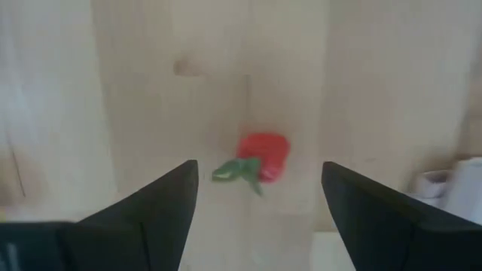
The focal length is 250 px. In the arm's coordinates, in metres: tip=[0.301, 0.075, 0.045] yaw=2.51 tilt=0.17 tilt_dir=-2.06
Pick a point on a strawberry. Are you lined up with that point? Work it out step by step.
Strawberry: pixel (263, 157)
Spot straight below the gripper: (258, 147)
Offset right in the picture ≈ 0.003 m
Offset up in the picture ≈ -0.006 m
Picture right, in the arm's axes = (cos(yaw), sin(yaw)) = (cos(2.51), sin(2.51)) = (-0.807, 0.590)
Picture up, in the arm's axes = (-sin(yaw), cos(yaw)) = (-0.590, -0.807)
Move = offset right · picture right + offset up · picture up = 0.003 · (-0.807, 0.590) + (-0.006) · (-0.590, -0.807) = (0.001, 0.007) m
Goal = tip + move = (0.301, 0.075) + (0.001, 0.007) = (0.302, 0.082) m
Distance to move = √(0.001² + 0.007²) = 0.007 m
Lined up (within 0.02 m)? 0.007 < 0.02, so yes
